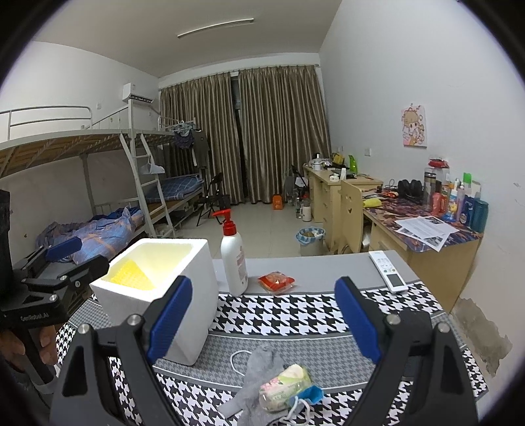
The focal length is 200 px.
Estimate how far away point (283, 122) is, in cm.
342.0
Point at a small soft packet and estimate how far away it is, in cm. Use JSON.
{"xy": [284, 387], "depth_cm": 18.3}
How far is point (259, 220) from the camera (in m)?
3.091
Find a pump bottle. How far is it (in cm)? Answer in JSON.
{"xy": [234, 256], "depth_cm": 41.1}
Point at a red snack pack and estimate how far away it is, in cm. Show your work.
Position in the image: (276, 281)
Endpoints: (262, 287), (290, 276)
Apparent size = √((290 - 262)² + (287 - 276)²) = 30 px
True size ≈ 6.8 cm
Depth = focal length × true size / apparent size = 200 × 6.8 / 30 = 45.3 cm
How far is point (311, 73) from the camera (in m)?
3.014
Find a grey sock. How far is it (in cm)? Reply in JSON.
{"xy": [259, 377], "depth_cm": 22.7}
